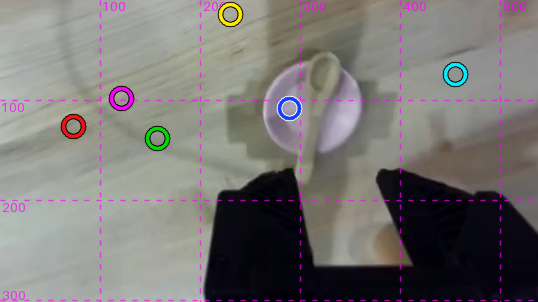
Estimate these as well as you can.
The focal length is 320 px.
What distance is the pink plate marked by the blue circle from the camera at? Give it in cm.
I'd estimate 26.2 centimeters.
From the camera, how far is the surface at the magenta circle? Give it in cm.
Its depth is about 24.9 centimeters.
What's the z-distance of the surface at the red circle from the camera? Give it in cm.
Looks like 25.6 centimeters.
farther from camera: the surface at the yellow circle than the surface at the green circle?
No.
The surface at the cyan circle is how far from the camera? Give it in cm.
It's 26.6 centimeters away.
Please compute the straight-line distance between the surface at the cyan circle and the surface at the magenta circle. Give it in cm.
Just about 26.9 centimeters.
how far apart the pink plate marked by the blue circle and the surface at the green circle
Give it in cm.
Close to 11.3 centimeters.
